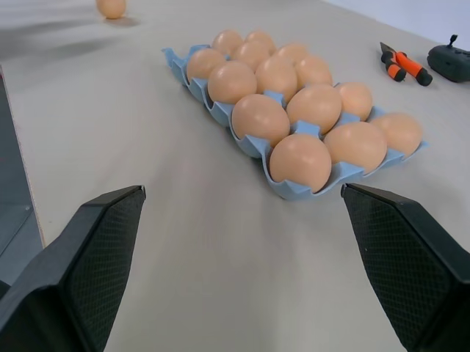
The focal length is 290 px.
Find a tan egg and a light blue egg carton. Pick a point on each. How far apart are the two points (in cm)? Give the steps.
Tan egg: at (301, 160), depth ≈ 18.2 cm
Light blue egg carton: at (255, 147), depth ≈ 20.4 cm
Gap across the image ≈ 2.9 cm
Depth gap = 20.4 − 18.2 = 2.2 cm
Distance = √(gap across the image² + depth gap²) = √(2.9² + 2.2²) = 3.6 cm
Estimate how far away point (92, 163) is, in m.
0.210
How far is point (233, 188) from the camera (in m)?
0.209
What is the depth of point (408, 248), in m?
0.067
